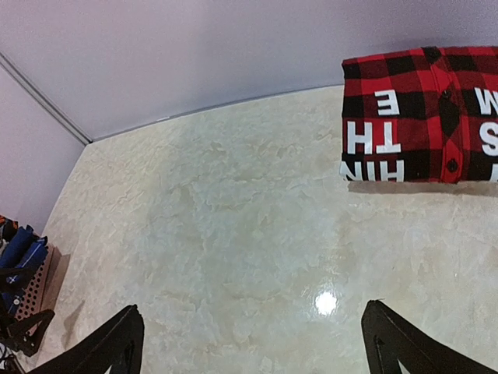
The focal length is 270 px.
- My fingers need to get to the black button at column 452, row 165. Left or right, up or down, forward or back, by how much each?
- Should be 215 mm right, 12 mm up and 151 mm forward.
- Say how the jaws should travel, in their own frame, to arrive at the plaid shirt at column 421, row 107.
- 191 mm right, 64 mm up and 197 mm forward from the fingertips.
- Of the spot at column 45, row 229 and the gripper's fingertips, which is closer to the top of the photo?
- The spot at column 45, row 229 is nearer the top of the photo than the gripper's fingertips.
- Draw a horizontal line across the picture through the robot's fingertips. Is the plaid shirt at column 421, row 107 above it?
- Yes.
